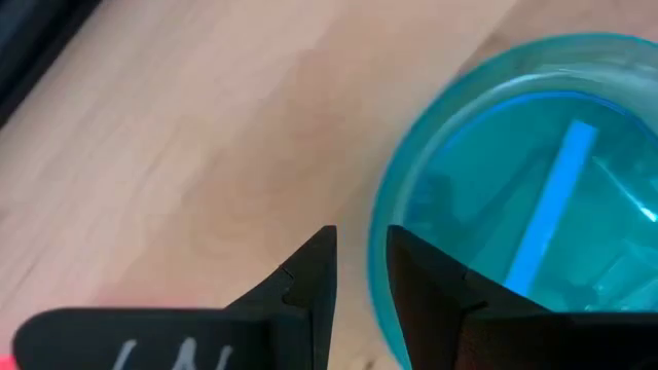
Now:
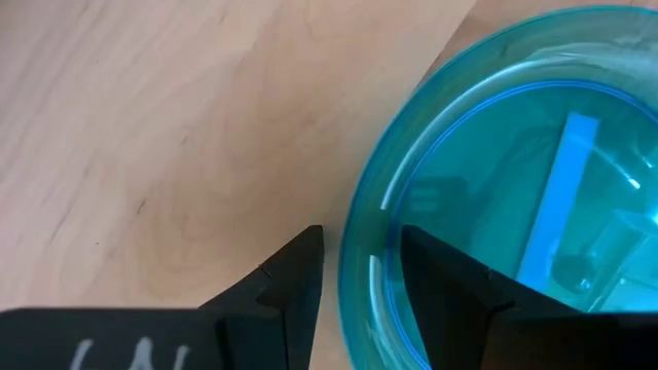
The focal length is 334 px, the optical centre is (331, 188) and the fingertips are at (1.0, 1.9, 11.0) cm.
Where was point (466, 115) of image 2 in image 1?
[477, 118]
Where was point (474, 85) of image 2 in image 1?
[488, 92]
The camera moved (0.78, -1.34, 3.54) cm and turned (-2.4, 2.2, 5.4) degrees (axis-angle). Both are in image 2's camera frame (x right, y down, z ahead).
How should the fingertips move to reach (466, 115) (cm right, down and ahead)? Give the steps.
Same point in image 1: (477, 118)
Lens distortion: small, but the parallax is too slight for a reliable depth
Estimated depth ≈ 9.3 cm
Right of the camera = (x - centre x) * depth / focal length = (466 - 331) * 9.3 / 334 = 3.8 cm
Down from the camera = (y - centre y) * depth / focal length = (115 - 188) * 9.3 / 334 = -2.0 cm
Offset = (right, down, depth) - fingertips = (3.8, -2.0, 9.3) - (1.0, 1.9, 11.0) = (2.8, -3.9, -1.7) cm
Between the fingers? no
